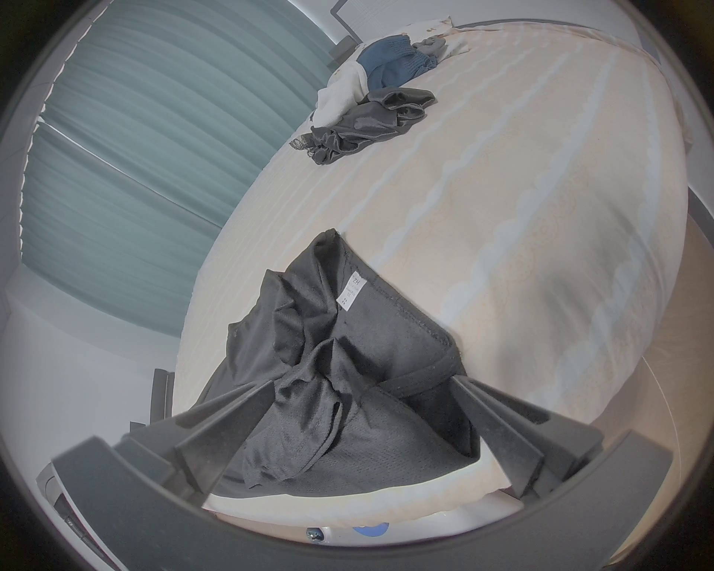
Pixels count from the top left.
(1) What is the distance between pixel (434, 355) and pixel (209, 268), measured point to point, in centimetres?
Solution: Best guess: 106.2 centimetres.
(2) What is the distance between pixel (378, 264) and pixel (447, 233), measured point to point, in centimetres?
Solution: Best guess: 6.1 centimetres.
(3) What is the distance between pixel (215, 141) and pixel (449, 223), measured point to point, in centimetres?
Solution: Best guess: 169.3 centimetres.
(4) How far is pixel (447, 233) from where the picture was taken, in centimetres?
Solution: That's 13.0 centimetres.
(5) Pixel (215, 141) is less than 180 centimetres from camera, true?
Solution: Yep.
